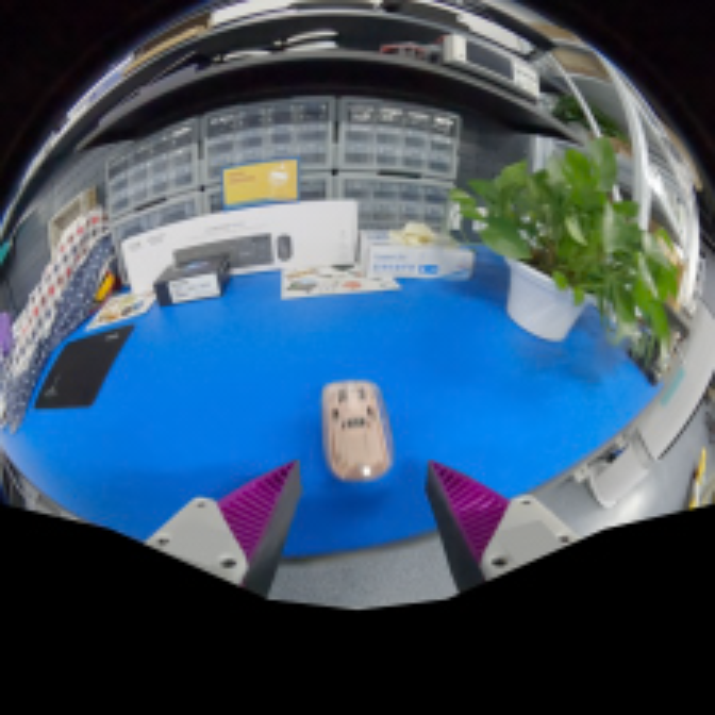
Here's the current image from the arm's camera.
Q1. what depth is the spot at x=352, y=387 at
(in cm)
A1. 27.5 centimetres

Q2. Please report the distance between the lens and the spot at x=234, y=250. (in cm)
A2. 49.8 centimetres

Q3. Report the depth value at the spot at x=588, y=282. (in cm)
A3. 29.2 centimetres

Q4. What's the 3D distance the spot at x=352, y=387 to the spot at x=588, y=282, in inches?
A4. 14.8 inches

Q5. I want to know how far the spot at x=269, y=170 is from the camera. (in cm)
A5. 41.4 centimetres

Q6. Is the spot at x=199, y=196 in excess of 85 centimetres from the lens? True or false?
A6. False

